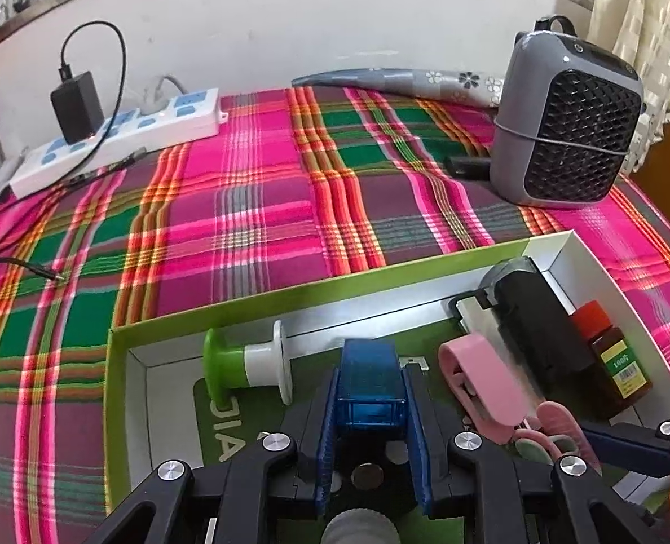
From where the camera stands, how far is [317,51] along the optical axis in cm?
44.2

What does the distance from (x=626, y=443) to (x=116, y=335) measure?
0.679 feet

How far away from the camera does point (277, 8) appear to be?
0.378m

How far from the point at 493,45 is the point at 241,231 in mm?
579

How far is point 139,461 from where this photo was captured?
0.108 m

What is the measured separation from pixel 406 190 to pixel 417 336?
111 mm

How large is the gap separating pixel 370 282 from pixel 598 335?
111mm

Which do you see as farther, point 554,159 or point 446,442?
point 554,159

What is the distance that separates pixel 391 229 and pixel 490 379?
4.51 inches

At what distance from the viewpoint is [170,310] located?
16.9cm

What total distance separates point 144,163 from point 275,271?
0.617 ft

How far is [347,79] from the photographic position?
356mm

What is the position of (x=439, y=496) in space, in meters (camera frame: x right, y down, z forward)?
(0.022, 0.049, 0.062)

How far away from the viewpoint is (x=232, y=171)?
0.254 meters

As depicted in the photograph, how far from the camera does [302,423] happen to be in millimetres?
89

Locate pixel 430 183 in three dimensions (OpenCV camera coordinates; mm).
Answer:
(66, -62, 230)

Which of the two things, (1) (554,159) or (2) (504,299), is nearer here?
(2) (504,299)

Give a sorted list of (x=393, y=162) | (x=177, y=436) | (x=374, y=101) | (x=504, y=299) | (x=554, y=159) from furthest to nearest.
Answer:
(x=374, y=101) → (x=393, y=162) → (x=554, y=159) → (x=504, y=299) → (x=177, y=436)

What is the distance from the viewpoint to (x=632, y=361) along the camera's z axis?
0.110 meters

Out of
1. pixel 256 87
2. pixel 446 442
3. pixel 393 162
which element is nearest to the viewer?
pixel 446 442

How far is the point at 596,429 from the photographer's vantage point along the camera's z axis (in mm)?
96

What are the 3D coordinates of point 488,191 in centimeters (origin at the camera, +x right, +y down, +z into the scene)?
(11.0, -5.9, 23.0)

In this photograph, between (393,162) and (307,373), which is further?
(393,162)
